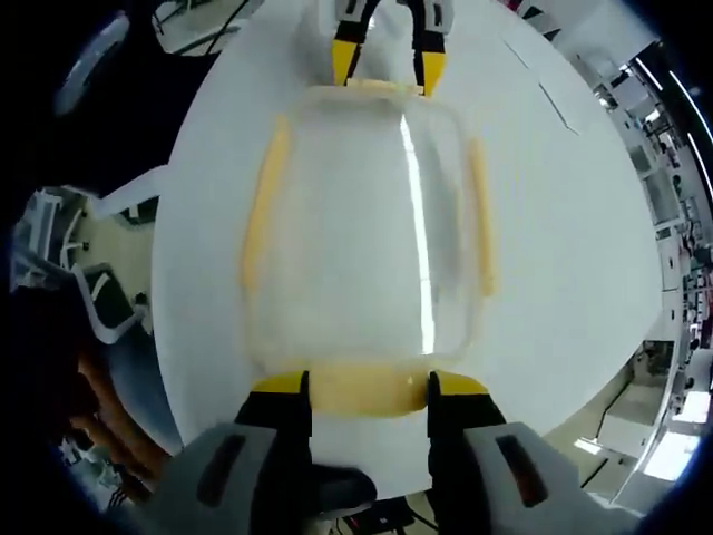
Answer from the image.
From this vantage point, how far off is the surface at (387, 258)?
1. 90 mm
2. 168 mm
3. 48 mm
2
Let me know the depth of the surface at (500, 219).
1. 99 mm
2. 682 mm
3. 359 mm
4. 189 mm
4
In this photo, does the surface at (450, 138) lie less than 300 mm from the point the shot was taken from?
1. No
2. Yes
2
